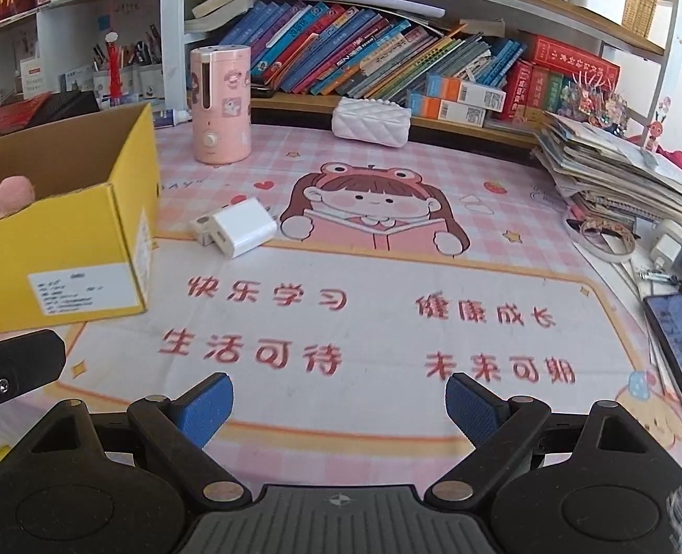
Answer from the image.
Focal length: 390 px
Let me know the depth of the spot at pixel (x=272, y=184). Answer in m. 0.465 m
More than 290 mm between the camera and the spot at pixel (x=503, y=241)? yes
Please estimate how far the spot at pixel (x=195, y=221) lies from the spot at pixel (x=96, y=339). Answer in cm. 15.5 cm
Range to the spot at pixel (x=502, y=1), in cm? 54.5 cm
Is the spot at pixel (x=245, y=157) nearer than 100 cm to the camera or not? yes
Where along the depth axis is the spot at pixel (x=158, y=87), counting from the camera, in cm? 74.8 cm
